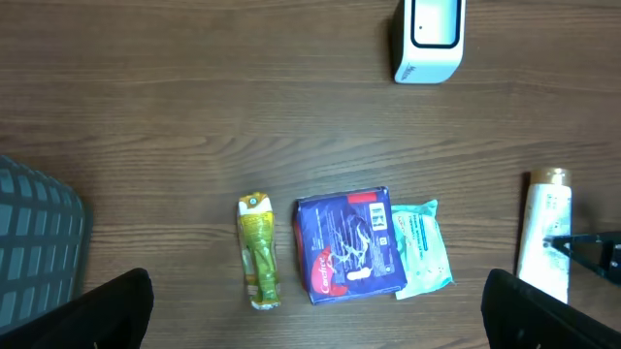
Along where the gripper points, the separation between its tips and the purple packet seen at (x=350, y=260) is 222 mm.
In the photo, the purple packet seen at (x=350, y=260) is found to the right of the gripper.
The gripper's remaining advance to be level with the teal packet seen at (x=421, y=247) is 261 mm.
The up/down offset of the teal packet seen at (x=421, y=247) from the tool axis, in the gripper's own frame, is 196 mm down.
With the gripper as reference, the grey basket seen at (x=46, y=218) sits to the left.
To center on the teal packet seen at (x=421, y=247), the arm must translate right.
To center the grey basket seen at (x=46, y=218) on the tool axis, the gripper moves 267 mm to the left and 104 mm down.
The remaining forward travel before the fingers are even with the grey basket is 190 mm.
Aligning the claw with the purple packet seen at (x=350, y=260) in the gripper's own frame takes 46 mm to the right and 184 mm down.
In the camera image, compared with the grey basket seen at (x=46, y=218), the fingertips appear lower.
